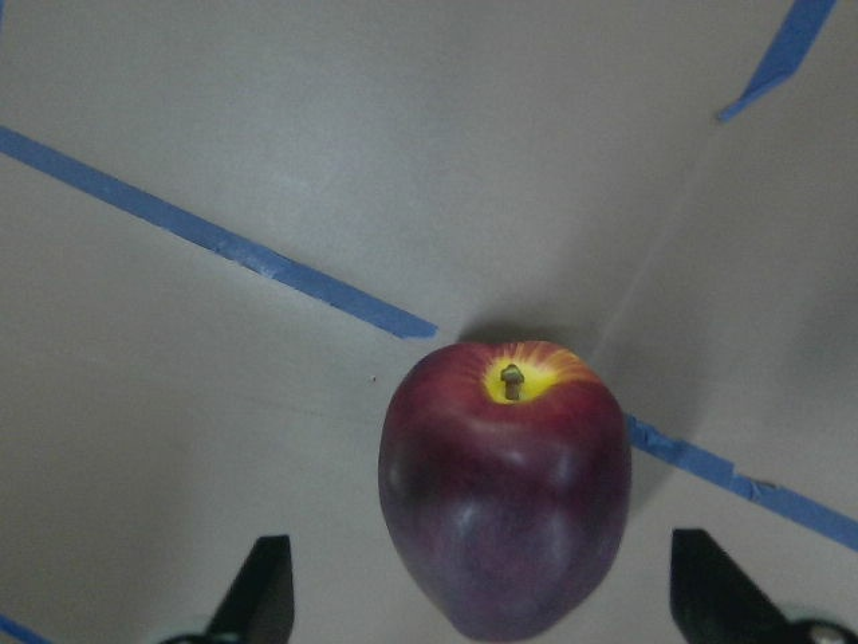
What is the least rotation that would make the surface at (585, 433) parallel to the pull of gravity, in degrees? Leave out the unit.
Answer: 31
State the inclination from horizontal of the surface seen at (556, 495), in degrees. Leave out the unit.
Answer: 35
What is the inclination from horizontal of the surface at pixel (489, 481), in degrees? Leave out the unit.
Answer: 29
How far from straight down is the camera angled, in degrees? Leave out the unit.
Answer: 21
